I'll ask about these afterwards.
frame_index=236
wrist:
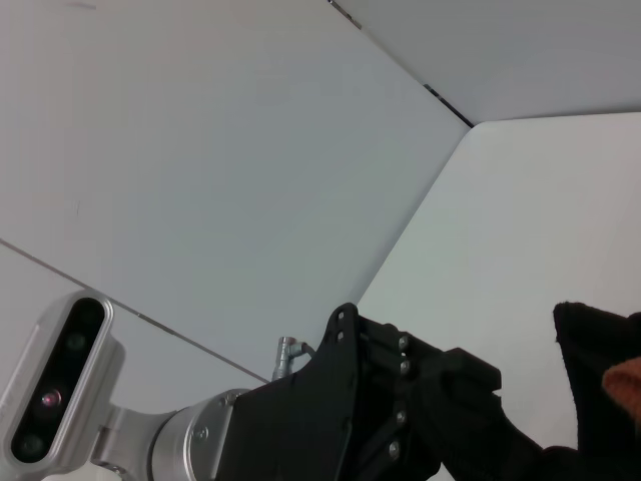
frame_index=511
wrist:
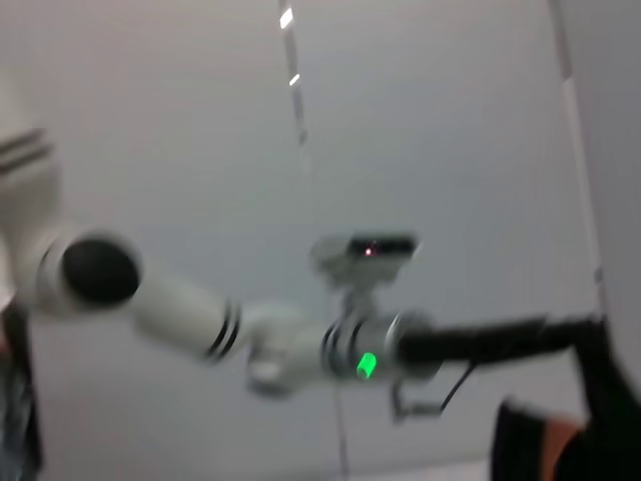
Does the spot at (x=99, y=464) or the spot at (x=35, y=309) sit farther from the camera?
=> spot at (x=99, y=464)
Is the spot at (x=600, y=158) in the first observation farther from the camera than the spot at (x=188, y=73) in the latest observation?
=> No.
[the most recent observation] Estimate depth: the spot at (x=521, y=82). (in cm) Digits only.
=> 87.3
